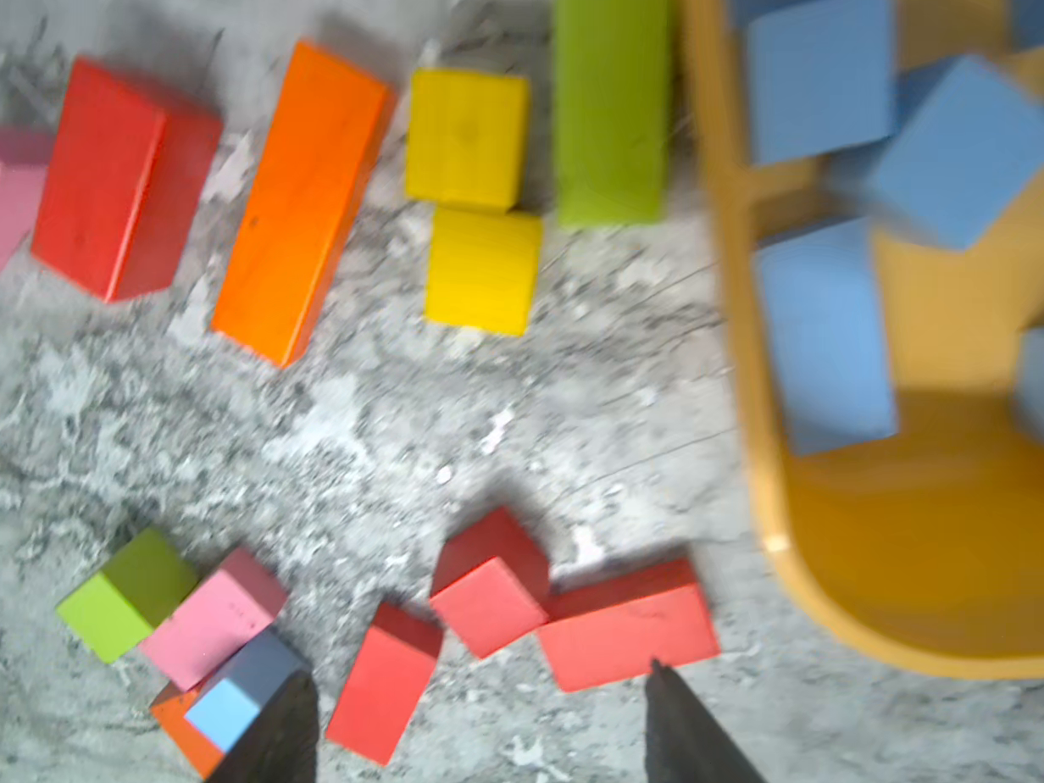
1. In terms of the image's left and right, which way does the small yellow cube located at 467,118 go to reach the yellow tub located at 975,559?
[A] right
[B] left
A
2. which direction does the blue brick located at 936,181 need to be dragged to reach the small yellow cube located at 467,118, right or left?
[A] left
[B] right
A
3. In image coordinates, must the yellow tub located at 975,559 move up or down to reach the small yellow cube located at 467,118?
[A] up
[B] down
A
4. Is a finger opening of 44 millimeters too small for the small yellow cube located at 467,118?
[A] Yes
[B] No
B
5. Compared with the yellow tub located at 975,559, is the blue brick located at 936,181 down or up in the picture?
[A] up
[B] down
A
